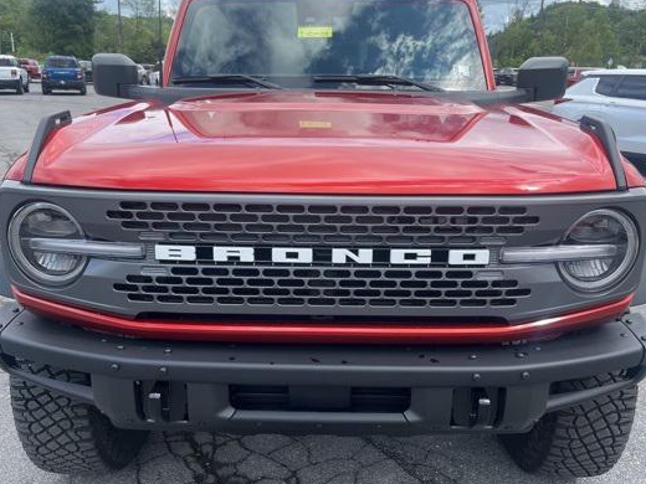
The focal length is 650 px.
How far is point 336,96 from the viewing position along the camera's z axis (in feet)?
9.61

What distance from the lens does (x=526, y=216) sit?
74.2 inches

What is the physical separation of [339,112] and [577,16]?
6073 cm

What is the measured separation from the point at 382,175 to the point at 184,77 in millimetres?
1964

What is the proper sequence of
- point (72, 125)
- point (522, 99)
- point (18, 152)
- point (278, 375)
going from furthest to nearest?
point (18, 152)
point (522, 99)
point (72, 125)
point (278, 375)

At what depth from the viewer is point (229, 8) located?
3.60 metres

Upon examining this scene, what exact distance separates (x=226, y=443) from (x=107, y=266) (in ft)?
4.24

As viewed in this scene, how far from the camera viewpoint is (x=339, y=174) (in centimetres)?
185

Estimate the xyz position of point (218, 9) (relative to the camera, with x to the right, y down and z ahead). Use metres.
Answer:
(-0.59, -1.31, 3.61)

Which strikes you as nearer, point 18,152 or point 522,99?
point 522,99

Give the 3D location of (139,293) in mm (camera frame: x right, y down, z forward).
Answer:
(-546, 153, 1924)

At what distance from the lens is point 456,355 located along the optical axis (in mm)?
1934

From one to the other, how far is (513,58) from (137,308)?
2074 inches

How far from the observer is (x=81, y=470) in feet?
8.18

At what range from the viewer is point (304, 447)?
2.87 m

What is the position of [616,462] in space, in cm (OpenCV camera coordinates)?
(116, 87, 256)

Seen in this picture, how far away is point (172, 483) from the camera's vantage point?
263 centimetres

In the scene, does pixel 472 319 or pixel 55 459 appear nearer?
pixel 472 319

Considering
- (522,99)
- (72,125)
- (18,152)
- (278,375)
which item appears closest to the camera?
(278,375)

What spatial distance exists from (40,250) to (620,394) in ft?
6.70

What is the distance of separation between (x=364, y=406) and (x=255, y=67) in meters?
2.05

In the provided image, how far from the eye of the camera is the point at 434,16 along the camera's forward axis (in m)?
3.55
